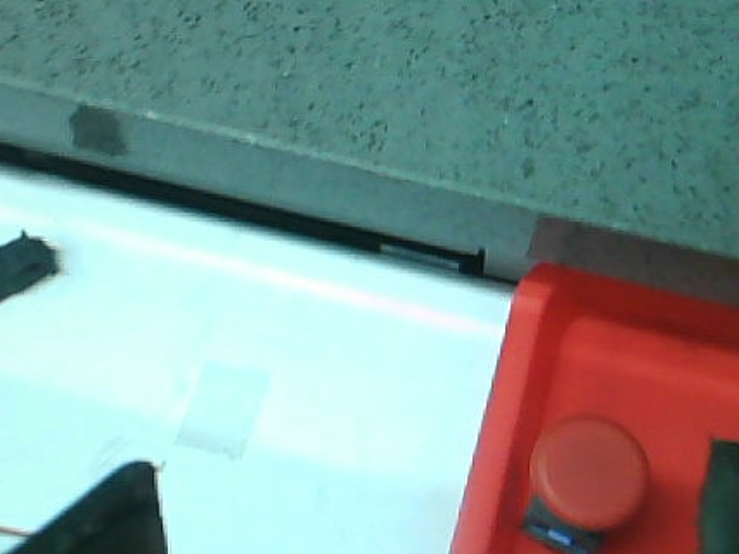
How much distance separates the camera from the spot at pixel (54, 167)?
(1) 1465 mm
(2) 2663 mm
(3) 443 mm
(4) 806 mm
(3)
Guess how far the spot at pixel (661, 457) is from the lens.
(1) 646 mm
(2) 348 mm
(2)
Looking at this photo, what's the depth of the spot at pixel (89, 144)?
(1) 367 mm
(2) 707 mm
(1)
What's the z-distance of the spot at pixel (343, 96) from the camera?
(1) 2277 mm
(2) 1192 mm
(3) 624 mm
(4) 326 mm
(4)
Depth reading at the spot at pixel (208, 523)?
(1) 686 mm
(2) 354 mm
(2)
